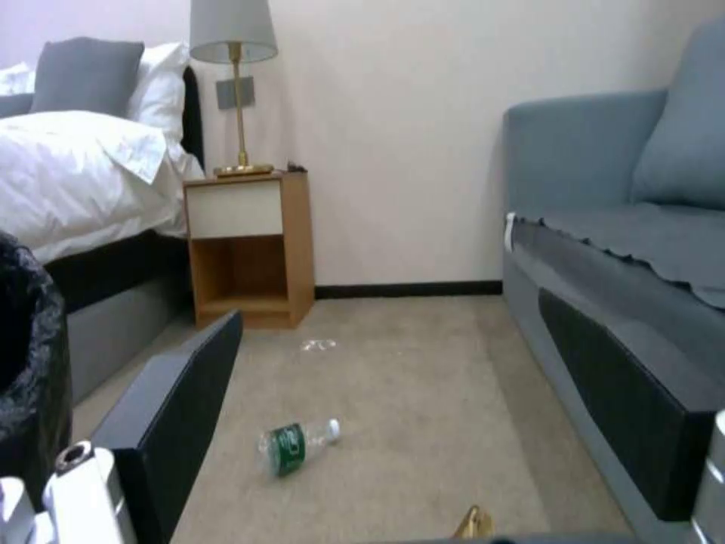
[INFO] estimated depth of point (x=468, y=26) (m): 1.442
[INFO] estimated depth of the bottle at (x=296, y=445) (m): 0.711
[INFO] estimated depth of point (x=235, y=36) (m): 1.261
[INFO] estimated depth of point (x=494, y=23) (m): 1.428
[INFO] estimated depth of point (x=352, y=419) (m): 0.869
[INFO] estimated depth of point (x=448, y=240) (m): 1.582
